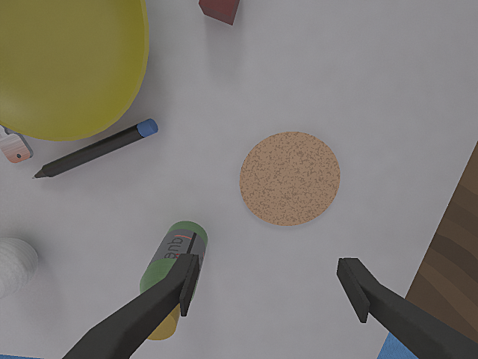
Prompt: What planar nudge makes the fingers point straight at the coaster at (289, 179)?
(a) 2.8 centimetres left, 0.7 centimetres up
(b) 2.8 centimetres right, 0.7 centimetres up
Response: (b)

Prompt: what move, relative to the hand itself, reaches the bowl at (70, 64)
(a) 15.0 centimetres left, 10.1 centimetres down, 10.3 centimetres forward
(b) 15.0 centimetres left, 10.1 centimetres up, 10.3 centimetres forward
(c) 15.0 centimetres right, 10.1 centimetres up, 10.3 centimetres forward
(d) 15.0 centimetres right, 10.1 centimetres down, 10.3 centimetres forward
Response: (b)

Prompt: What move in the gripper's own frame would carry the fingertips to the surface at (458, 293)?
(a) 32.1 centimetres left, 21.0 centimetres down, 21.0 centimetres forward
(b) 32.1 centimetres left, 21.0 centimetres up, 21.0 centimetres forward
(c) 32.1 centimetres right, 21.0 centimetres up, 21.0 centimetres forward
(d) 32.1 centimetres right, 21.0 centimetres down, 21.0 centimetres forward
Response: (d)

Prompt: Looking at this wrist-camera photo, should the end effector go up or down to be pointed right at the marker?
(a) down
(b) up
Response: (b)

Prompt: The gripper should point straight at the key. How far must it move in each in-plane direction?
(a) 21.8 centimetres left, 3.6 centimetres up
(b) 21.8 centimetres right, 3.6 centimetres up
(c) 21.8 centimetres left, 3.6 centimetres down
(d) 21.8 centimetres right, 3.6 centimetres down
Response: (a)

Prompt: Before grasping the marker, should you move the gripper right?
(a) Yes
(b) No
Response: (b)

